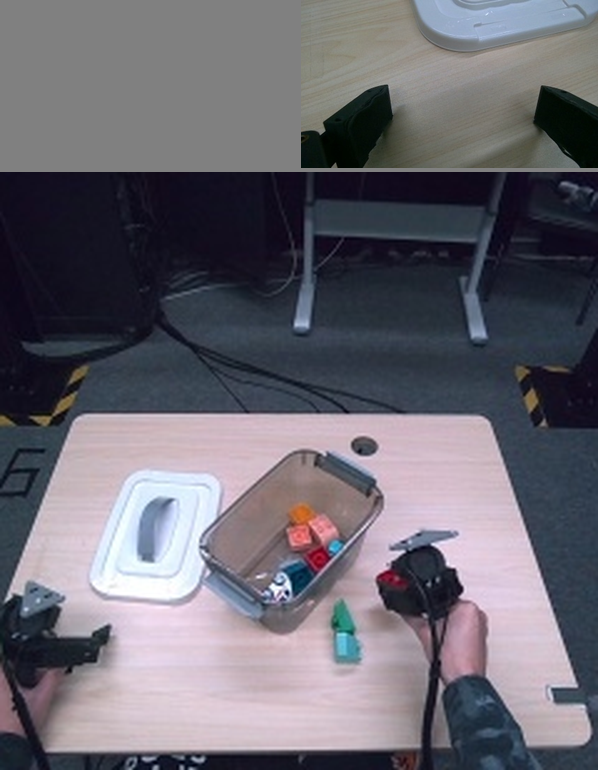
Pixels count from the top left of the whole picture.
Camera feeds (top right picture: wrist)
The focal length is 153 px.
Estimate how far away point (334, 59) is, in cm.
12.0
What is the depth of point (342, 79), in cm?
11.2
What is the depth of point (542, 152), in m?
0.089
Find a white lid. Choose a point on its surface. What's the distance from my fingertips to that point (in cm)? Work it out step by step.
Where the fingertips would meet: at (462, 94), depth ~ 11.4 cm
White lid: at (512, 24), depth ~ 12.1 cm
Forward = object depth - fingertip depth = 12.1 - 11.4 = 0.7 cm
Right of the fingertips ~ 4.1 cm
Down from the fingertips ~ -5.6 cm
Straight-line distance = sqrt(forward**2 + right**2 + down**2) = sqrt(0.7**2 + 4.1**2 + (-5.6)**2) = 7.0 cm
